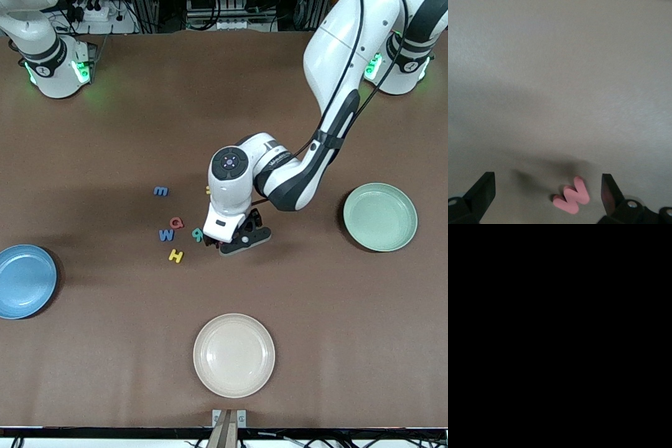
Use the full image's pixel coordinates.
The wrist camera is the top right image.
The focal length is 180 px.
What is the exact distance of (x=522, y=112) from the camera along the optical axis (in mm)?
174

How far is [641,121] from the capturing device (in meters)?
0.18

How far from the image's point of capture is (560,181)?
178mm

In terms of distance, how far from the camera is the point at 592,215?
179mm

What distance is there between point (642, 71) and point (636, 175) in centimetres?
10.3

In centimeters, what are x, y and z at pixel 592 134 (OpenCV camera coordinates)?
(3.2, 2.2, 17.6)

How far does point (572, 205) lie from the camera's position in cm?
17.6

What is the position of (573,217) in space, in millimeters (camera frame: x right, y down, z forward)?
(14, 106, 179)

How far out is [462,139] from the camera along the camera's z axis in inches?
6.84

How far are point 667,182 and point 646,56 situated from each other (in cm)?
12.7

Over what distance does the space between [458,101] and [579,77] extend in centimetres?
11.9

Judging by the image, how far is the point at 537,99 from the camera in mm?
174

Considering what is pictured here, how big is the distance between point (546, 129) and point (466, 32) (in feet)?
0.39

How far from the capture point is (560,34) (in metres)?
0.17
